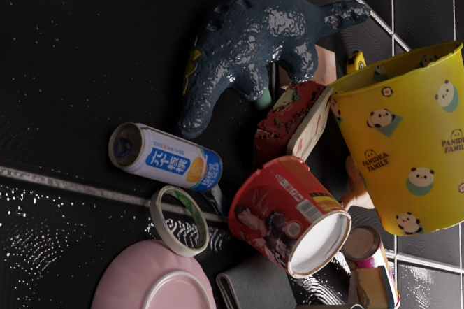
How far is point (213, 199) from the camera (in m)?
0.803
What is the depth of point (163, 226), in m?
0.726
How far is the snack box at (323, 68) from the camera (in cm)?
104.8
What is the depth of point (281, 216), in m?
0.779
